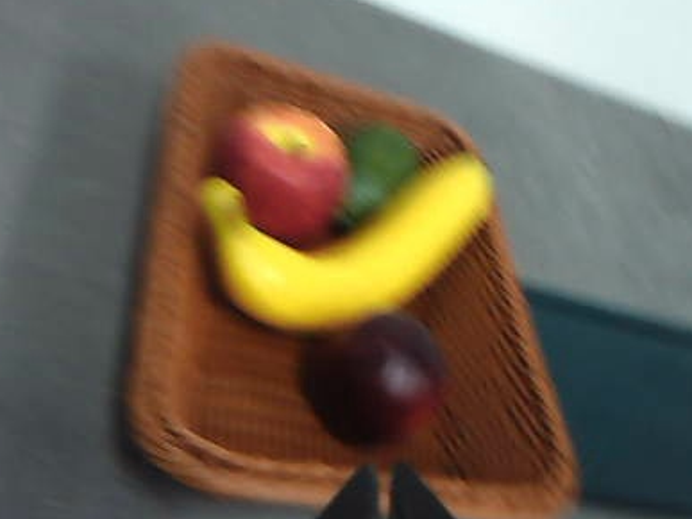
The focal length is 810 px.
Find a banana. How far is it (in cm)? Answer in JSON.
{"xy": [346, 262], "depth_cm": 40.5}
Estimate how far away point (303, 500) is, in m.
0.30
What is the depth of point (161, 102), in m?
0.51
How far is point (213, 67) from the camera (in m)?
0.46
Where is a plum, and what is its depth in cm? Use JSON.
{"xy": [372, 378], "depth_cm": 35.4}
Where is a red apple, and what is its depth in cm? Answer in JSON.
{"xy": [285, 167], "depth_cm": 39.6}
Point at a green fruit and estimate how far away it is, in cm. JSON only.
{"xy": [381, 158], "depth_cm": 46.0}
